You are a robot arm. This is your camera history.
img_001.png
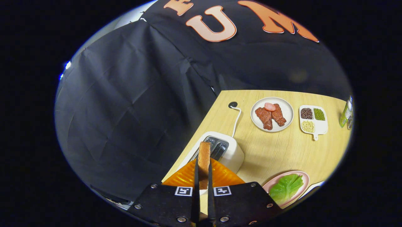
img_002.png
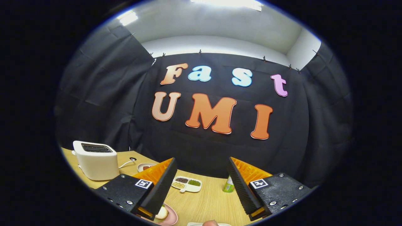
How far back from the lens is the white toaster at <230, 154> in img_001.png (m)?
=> 0.231 metres.
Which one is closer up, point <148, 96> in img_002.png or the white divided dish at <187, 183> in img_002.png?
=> The white divided dish at <187, 183> in img_002.png.
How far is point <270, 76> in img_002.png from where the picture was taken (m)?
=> 0.836 metres.
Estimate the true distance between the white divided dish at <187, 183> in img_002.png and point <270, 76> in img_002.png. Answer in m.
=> 1.256 metres.
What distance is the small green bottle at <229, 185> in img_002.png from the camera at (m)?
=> 0.383 metres.
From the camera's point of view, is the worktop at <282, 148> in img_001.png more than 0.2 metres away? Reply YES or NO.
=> YES.
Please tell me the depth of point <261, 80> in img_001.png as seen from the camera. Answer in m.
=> 0.603 metres.
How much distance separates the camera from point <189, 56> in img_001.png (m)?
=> 0.747 metres.
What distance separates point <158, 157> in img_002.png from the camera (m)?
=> 0.831 metres.
